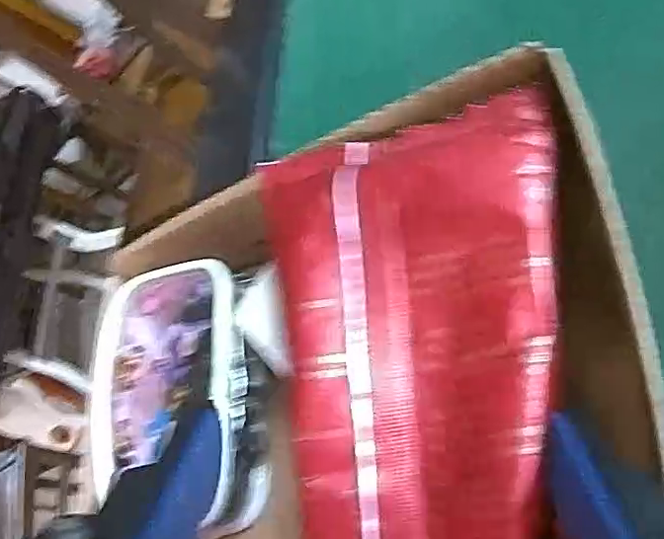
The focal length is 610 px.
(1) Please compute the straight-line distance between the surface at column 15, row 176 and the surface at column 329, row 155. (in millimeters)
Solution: 1565 millimeters
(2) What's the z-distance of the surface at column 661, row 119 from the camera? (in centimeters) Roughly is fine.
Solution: 15 centimeters
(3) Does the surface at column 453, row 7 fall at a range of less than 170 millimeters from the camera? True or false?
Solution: false
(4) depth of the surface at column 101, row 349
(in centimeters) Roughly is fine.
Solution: 24 centimeters
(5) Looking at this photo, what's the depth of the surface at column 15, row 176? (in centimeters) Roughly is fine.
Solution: 146 centimeters
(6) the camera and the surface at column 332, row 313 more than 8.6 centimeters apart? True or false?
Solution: true
